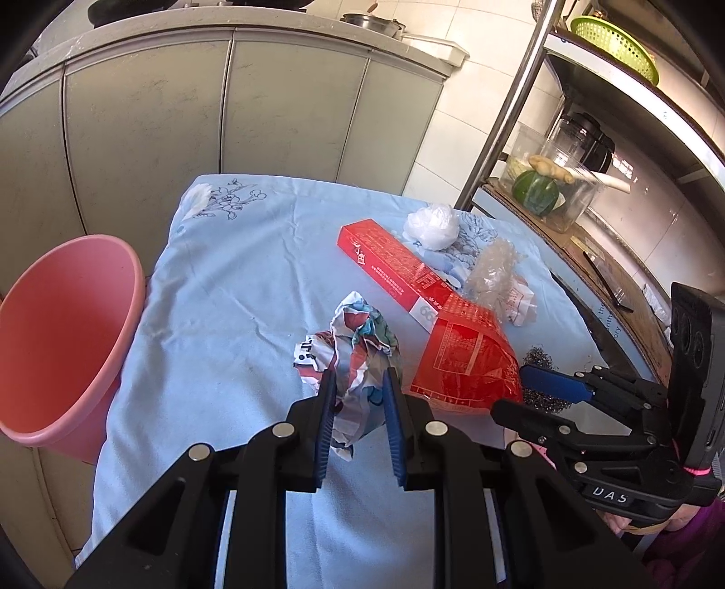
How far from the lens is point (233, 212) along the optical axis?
26.1cm

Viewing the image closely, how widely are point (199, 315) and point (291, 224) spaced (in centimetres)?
14.4

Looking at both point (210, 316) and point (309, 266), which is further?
point (309, 266)

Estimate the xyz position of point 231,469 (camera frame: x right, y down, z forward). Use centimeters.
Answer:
(-3.8, 4.8, 6.6)

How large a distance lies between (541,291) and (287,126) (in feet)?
2.325

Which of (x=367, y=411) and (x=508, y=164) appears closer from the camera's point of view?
(x=367, y=411)

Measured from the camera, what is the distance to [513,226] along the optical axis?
436 mm

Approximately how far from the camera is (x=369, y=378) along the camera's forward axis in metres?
0.121

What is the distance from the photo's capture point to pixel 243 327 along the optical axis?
0.194 meters

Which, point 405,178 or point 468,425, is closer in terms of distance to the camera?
point 468,425

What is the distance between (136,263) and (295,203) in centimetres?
18.9

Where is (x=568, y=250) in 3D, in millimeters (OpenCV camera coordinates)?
(393, -109, 413)

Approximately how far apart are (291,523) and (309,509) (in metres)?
0.014

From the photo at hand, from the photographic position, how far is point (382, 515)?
13.2 centimetres

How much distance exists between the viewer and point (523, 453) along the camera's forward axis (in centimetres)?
6.2

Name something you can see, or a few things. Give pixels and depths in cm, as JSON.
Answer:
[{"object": "light blue floral tablecloth", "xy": [227, 295], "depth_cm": 20.8}]

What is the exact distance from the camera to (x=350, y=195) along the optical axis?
345mm

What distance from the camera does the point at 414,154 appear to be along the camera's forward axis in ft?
3.303
